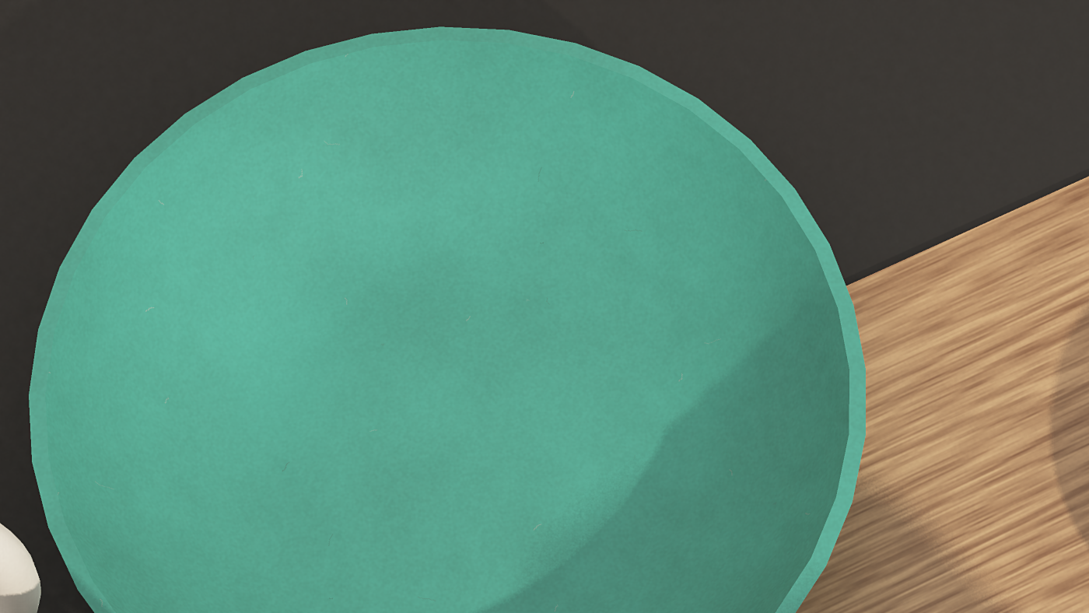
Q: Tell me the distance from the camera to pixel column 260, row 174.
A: 579 millimeters
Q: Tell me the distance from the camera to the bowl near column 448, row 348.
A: 579 millimeters
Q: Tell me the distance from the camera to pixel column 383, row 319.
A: 582 millimeters
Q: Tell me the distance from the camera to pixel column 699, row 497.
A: 561 millimeters
